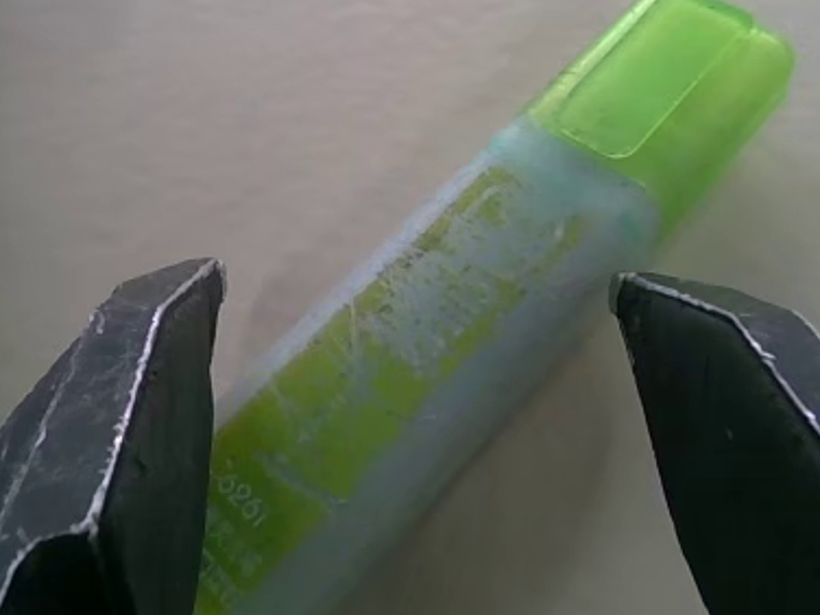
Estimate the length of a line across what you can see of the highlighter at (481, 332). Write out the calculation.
Actual size ≈ 2.5 cm
Edge pixels: (389, 245), (536, 385)
Size in the image = sqrt((536 - 389)^2 + (385 - 245)^2) = 203 px
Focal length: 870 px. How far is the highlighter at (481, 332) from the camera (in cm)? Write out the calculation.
Depth = focal length * actual size / size in the image = 870 * 2.5 / 203 = 10.7 cm
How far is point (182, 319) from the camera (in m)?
0.090
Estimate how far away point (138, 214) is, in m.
0.126
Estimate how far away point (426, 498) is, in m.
0.098
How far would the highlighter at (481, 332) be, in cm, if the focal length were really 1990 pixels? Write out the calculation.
Depth = focal length * actual size / size in the image = 1990 * 2.5 / 203 = 24.5 cm
